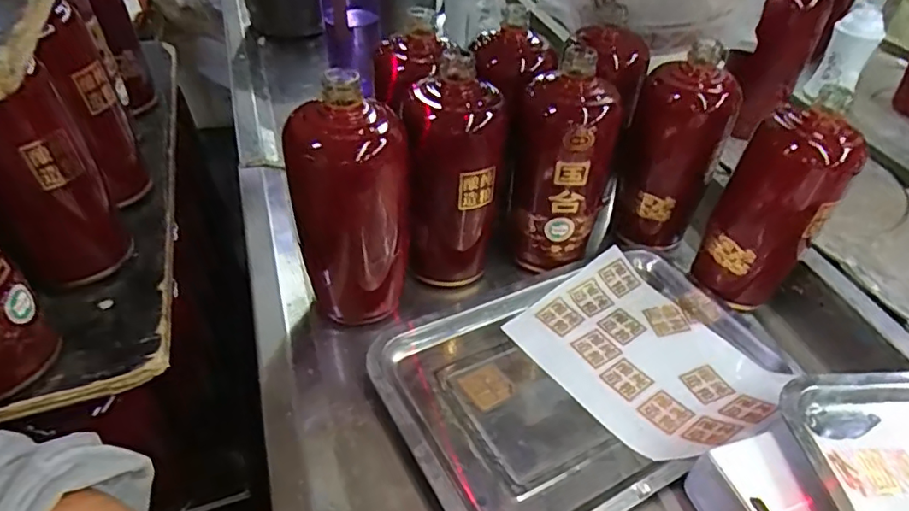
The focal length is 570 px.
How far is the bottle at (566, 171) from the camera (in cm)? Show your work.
Endpoints: (586, 44), (529, 271)
Physical span ≈ 20.1 cm
Apparent span = √((586 − 529)² + (271 − 44)²) = 234 px
Distance from the camera = focal length × physical span / apparent span = 570 × 20.1 / 234 = 49.0 cm
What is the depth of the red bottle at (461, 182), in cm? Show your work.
Endpoints: (450, 47), (465, 286)
Physical span ≈ 19.5 cm
Apparent span = √((465 − 450)² + (286 − 47)²) = 239 px
Distance from the camera = focal length × physical span / apparent span = 570 × 19.5 / 239 = 46.5 cm
